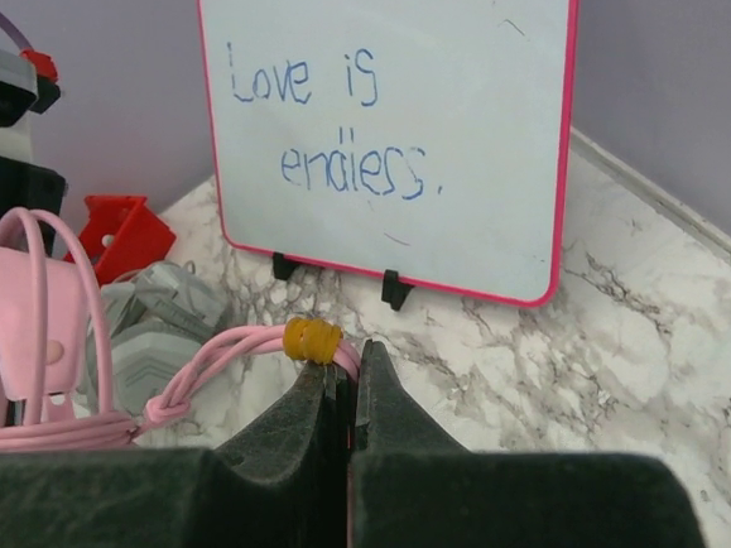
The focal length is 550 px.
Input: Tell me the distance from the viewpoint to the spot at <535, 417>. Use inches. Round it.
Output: 17in
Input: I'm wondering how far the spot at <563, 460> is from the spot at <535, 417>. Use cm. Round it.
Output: 42cm
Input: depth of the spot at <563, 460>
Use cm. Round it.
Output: 3cm
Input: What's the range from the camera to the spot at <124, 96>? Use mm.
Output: 759mm
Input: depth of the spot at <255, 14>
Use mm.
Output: 556mm
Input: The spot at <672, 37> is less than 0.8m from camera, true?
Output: Yep
